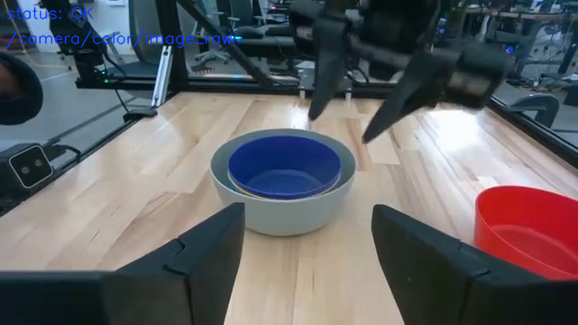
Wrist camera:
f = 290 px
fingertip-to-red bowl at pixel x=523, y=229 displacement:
Right: 23.6 cm, then down: 11.4 cm, then forward: 16.2 cm
